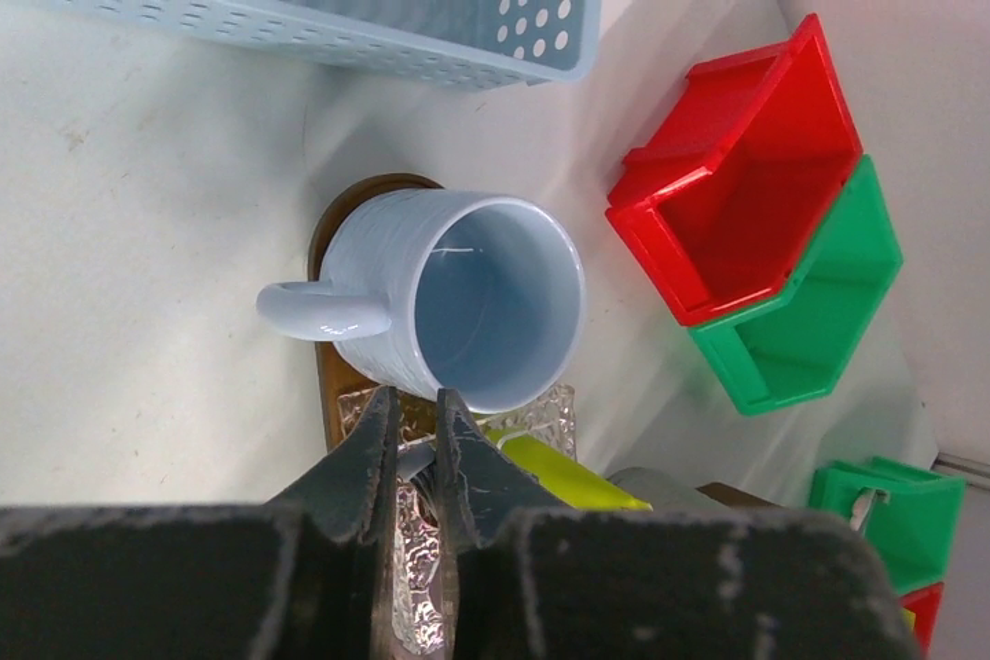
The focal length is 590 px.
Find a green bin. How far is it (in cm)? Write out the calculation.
Location: (778, 347)
Edges: (727, 392), (891, 230)
Span in the image = sqrt((891 - 727)**2 + (392 - 230)**2) = 231 px
Actual span ~ 19.1 cm
Distance = focal length * actual span / span in the image = 590 * 19.1 / 231 = 48.8 cm
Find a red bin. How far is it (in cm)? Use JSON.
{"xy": [726, 191], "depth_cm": 48.5}
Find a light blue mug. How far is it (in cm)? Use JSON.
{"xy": [447, 296], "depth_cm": 32.7}
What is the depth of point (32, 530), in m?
0.034
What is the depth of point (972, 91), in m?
0.454
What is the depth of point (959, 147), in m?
0.491
